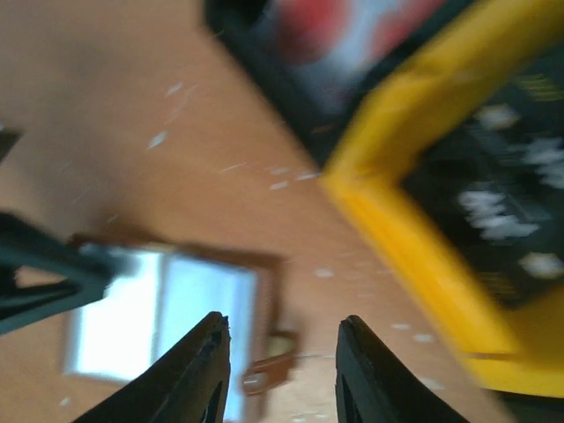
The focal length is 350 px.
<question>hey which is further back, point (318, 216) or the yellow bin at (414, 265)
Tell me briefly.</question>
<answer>Point (318, 216).</answer>
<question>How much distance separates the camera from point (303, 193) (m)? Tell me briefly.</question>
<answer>Roughly 0.212 meters from the viewpoint.</answer>
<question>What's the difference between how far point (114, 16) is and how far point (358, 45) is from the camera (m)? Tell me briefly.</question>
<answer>0.070 meters behind.</answer>
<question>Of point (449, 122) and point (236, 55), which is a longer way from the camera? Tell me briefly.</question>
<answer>I'd go with point (236, 55).</answer>
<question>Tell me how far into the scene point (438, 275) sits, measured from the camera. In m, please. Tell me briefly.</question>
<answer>0.146 meters, roughly.</answer>
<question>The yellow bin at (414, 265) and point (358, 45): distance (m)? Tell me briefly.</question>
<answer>0.127 meters or so.</answer>
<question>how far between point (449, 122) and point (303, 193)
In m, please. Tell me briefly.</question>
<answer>Estimated: 0.088 meters.</answer>
